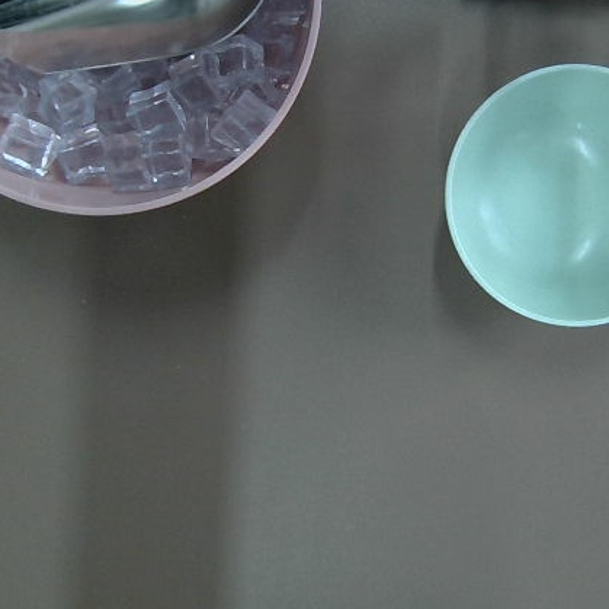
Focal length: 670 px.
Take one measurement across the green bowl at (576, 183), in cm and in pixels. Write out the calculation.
Physical span ~ 13.6 cm
Edges: (576, 64), (576, 324)
Apparent span = 324 - 64 = 260 px
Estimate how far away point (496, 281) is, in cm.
36.3
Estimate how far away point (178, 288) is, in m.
0.396
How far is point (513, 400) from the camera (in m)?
0.402
